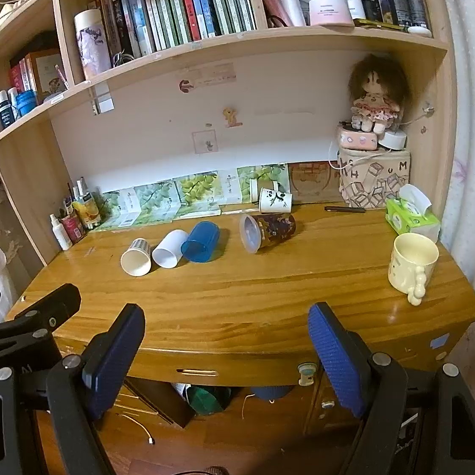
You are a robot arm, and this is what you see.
Question: Drawing a vertical divider line midway between the white paper cup at (168, 254) and the cream mug at (415, 254), which side of it is the cream mug at (415, 254) on, right or left?
Answer: right

Question: Would a gripper moving from the cream mug at (415, 254) to the white paper cup at (168, 254) need to go leftward in the frame?
Answer: yes

